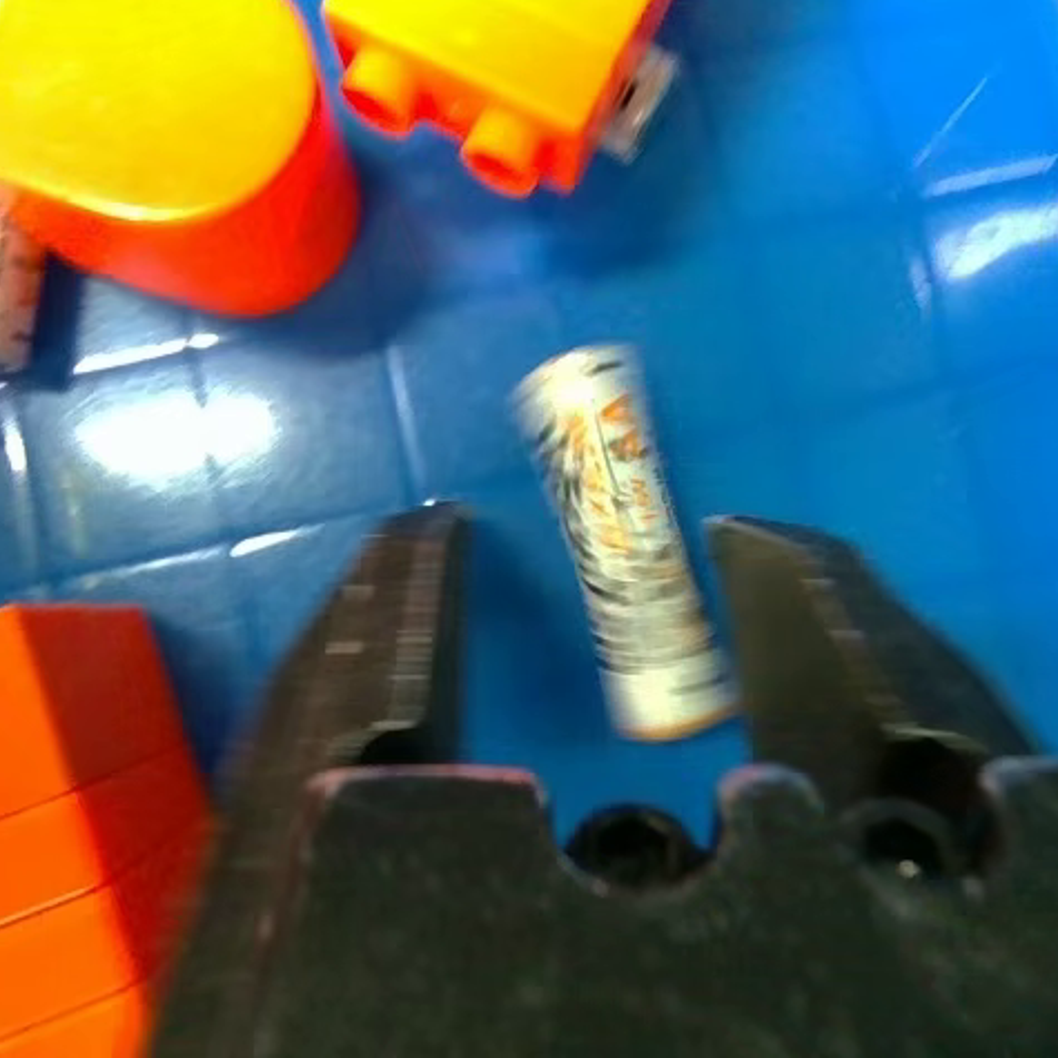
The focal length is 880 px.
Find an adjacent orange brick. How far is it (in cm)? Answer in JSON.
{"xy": [36, 858], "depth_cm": 8.0}
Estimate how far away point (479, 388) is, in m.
0.12
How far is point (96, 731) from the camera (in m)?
0.09
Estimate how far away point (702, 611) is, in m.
0.11
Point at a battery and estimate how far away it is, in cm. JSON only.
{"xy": [580, 406], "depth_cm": 10.8}
